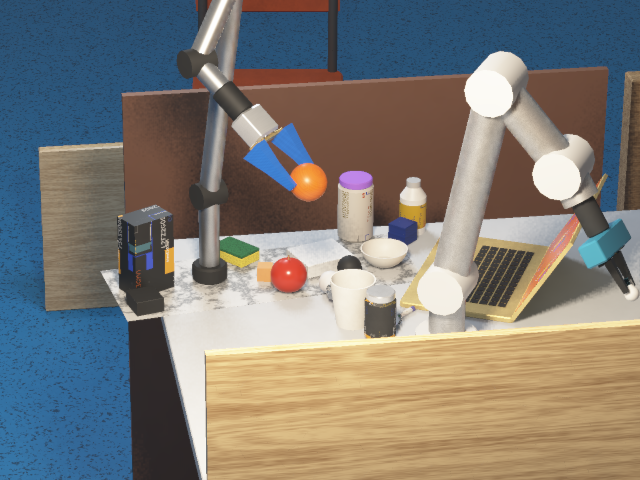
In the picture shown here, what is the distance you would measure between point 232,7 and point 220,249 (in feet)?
2.088

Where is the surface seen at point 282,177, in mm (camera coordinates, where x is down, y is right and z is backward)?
(-117, -70, -4738)

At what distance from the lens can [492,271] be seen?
517.8 centimetres

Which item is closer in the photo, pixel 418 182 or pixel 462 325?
pixel 462 325

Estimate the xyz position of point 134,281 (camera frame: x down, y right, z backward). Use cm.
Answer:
(8.3, -37.2, -506.5)

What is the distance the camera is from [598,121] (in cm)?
577.6

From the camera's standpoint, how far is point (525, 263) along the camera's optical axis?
5215mm

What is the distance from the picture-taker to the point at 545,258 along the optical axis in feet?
16.932

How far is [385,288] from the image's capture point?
16.109ft

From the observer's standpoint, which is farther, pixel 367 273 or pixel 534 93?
pixel 534 93

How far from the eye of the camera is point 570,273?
17.067 feet

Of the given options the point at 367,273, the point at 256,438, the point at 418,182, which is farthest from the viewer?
the point at 418,182

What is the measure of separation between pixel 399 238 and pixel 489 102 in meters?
0.757

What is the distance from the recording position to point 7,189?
777.6cm

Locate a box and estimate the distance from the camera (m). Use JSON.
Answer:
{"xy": [319, 256], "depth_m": 5.200}

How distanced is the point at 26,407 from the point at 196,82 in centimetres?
127.1

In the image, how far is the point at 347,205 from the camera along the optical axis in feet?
17.339

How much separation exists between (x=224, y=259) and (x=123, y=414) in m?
1.379
